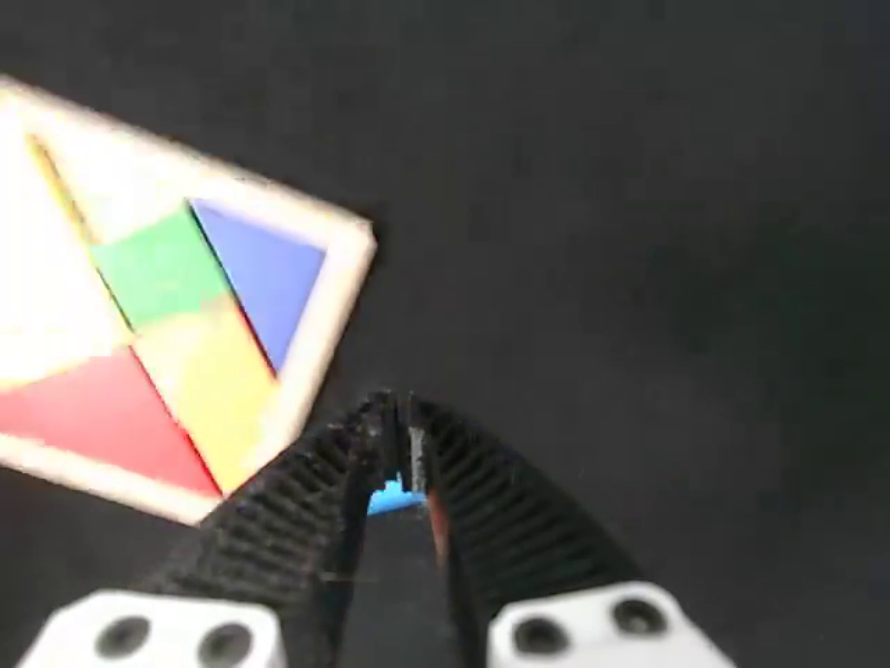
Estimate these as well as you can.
### Which vertical edge of the frame is not the closest one to the blue triangle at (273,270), right or left?
right

### To get the blue triangle centred in the shot as soon as possible, should the camera turn left or right?
left

### If you covered the right half of this photo with your hand, would most of the green square still be visible?
yes

